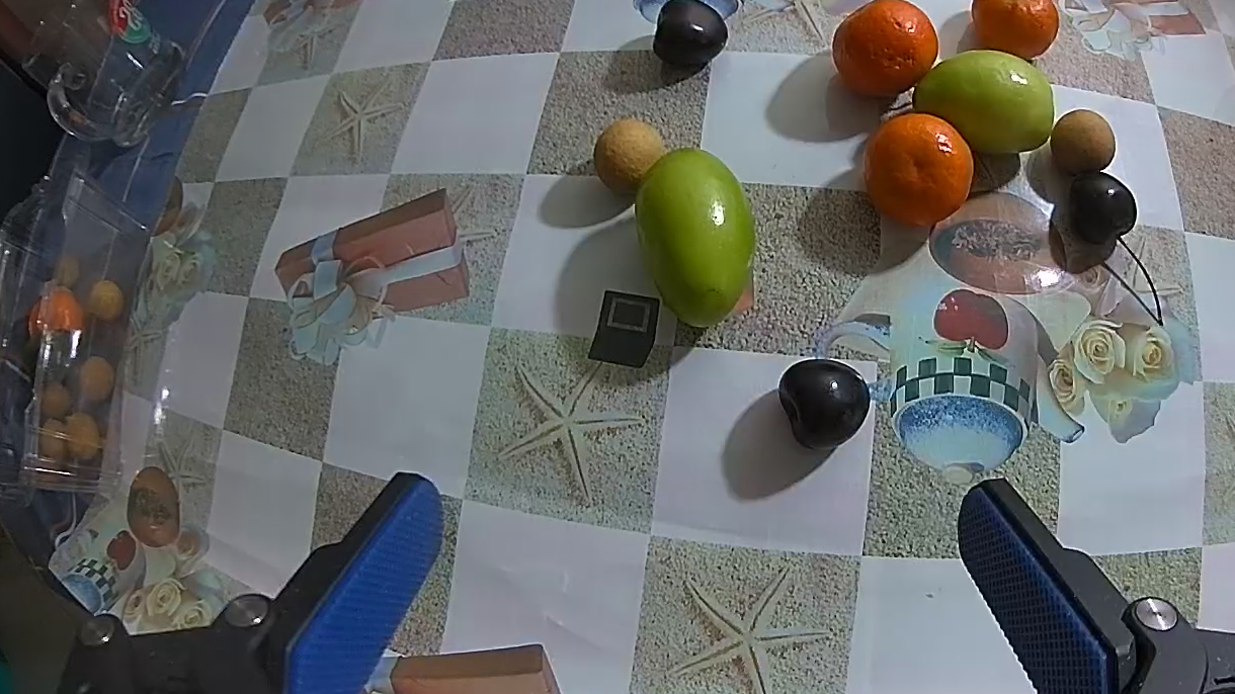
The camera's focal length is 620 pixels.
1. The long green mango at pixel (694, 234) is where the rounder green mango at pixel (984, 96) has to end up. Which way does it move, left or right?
Left
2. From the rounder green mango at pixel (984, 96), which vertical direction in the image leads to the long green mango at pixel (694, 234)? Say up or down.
Down
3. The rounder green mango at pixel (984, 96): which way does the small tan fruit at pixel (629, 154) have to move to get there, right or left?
Right
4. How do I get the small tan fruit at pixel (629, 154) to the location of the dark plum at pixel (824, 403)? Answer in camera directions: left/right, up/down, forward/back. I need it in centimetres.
Right by 5.9 cm / down by 7.8 cm / back by 3.2 cm
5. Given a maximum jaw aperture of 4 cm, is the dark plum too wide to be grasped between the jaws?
No
